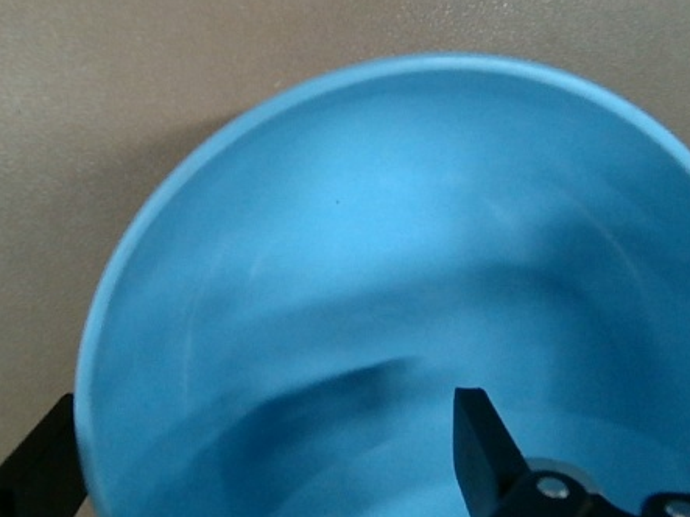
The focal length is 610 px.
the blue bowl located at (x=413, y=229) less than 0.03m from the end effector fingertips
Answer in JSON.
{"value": false}
